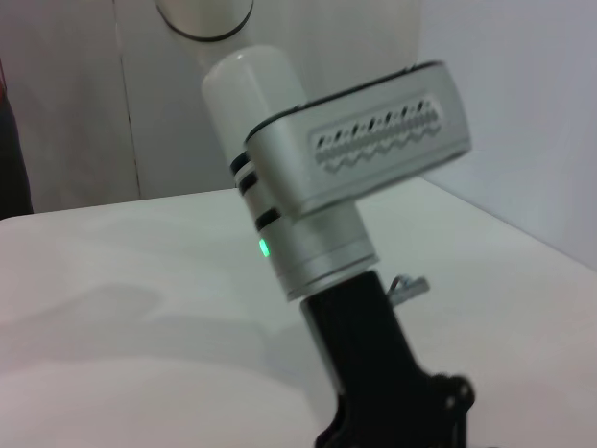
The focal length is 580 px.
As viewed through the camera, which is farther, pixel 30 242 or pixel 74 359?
pixel 30 242

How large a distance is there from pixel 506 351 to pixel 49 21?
169.5 centimetres

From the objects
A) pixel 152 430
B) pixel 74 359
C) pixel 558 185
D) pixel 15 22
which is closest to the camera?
pixel 152 430

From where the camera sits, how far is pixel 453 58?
2.647 feet

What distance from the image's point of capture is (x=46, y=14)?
1.730 meters

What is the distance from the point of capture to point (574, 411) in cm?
43.1

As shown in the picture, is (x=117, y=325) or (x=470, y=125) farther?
(x=470, y=125)

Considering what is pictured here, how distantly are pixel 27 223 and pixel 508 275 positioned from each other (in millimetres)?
567

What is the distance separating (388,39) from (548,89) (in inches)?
19.83

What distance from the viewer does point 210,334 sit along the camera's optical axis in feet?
1.693

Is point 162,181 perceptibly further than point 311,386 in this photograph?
Yes

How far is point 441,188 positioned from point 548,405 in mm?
465

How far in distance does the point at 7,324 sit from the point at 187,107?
154.2cm

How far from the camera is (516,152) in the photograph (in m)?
0.713

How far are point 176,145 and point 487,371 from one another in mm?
1712

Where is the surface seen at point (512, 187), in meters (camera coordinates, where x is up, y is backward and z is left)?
(0.046, -0.728, -0.267)

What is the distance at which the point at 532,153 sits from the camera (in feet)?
2.264

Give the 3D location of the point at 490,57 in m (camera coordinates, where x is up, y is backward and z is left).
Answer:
(0.210, -0.735, -0.242)

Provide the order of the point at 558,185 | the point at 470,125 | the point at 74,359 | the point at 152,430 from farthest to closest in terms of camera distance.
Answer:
the point at 470,125, the point at 558,185, the point at 74,359, the point at 152,430

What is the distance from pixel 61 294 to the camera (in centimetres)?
57.5

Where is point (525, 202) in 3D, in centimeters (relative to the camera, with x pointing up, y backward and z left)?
(2.6, -70.9, -27.7)

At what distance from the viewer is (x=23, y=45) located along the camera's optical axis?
1.771m

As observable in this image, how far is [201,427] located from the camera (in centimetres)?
41.3
